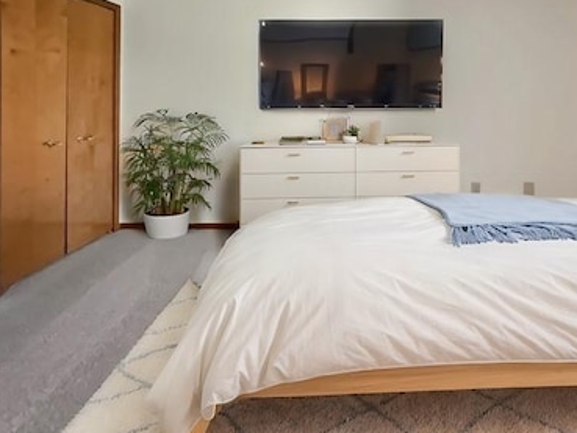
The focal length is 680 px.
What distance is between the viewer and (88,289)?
13.7 feet

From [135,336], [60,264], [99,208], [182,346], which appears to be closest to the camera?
[182,346]

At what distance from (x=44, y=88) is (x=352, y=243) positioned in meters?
3.15

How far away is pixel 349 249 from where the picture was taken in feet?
7.18

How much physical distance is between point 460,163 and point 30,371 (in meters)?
4.22

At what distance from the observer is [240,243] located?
269cm

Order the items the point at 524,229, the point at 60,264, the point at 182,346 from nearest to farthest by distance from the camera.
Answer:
1. the point at 182,346
2. the point at 524,229
3. the point at 60,264

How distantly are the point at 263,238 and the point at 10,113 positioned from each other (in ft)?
7.97

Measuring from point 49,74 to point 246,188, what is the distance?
5.53ft

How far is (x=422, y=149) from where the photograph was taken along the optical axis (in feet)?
18.4

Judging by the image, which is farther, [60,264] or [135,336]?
[60,264]

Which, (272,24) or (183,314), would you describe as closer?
(183,314)

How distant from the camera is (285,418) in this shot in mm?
2291

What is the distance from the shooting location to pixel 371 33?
5987mm

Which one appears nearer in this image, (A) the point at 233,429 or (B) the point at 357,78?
(A) the point at 233,429

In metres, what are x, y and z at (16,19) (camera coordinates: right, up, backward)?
(-1.60, 1.16, -4.34)

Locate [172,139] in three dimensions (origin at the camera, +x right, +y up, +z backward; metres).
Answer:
(-0.99, 0.66, -6.16)

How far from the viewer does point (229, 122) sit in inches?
244

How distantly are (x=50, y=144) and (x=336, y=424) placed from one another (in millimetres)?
3320

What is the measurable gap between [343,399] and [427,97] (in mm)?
4110

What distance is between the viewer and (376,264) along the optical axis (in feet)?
6.75

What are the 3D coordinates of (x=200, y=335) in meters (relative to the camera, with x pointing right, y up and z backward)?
(-0.25, -0.34, -1.96)

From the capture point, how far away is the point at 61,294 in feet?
13.4
